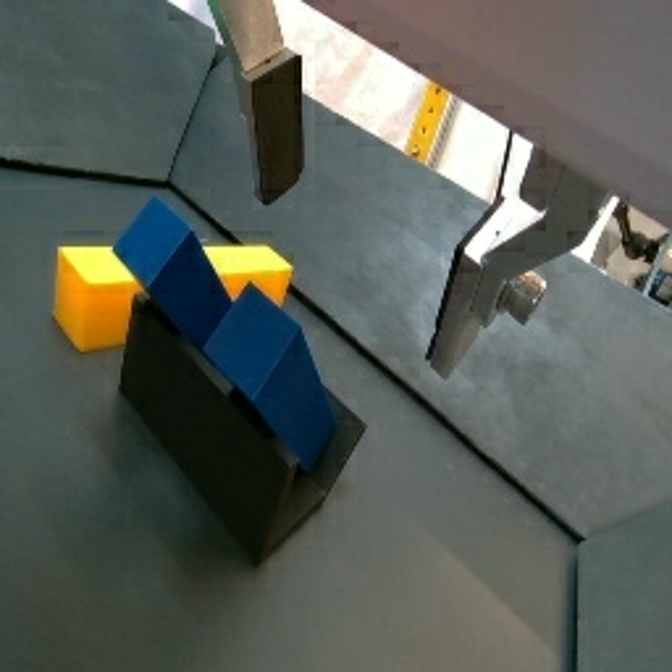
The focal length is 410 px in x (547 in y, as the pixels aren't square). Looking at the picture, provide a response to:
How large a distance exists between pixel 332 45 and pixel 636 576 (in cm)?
60.9

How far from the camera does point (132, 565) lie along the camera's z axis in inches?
6.80

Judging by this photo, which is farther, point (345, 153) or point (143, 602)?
point (345, 153)

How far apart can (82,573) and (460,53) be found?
0.609 feet

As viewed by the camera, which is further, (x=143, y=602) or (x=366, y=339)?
(x=366, y=339)

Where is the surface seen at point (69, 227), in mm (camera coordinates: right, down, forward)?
(-228, -74, 359)

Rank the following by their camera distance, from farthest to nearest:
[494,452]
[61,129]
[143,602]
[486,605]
[61,129] > [494,452] > [486,605] > [143,602]

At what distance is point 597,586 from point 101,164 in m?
0.55

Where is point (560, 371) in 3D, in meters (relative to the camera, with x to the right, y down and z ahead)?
(0.217, 0.023, 0.382)

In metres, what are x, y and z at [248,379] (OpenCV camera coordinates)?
(-0.031, 0.012, 0.162)

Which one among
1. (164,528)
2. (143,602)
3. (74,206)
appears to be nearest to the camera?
(143,602)

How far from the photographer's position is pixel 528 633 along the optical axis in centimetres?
23.8

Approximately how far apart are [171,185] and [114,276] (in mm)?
326

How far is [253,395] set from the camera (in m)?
0.16

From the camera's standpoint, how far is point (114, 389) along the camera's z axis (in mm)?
241

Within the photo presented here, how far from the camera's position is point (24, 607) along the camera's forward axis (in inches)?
5.76

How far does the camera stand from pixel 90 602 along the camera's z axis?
156mm

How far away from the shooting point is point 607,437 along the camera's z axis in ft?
1.16

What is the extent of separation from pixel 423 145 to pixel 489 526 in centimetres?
38.0

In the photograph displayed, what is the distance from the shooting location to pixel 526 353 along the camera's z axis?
39.2 centimetres

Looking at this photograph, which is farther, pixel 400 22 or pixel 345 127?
pixel 345 127

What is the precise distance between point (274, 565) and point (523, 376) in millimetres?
284

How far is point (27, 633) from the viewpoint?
14.1 cm
